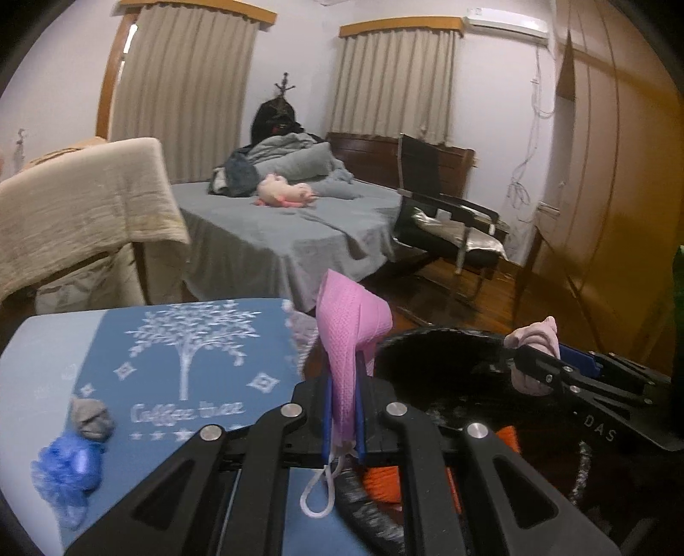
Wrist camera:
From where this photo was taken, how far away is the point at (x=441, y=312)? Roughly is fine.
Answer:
around 56 inches
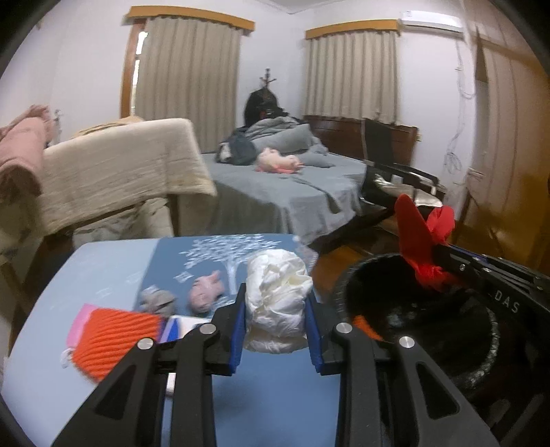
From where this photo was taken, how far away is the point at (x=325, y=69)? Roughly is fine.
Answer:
around 92 inches
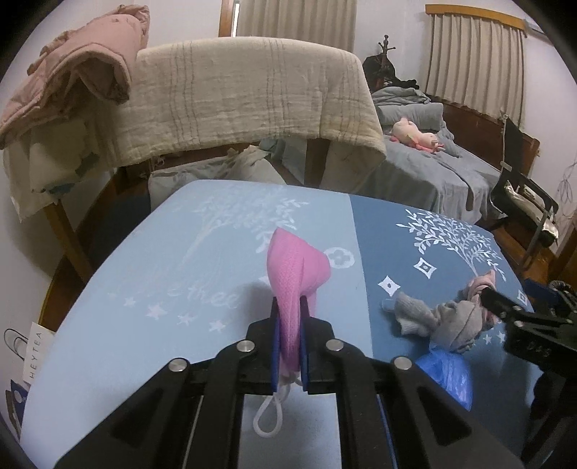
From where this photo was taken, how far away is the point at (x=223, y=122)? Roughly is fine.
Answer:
around 17 inches
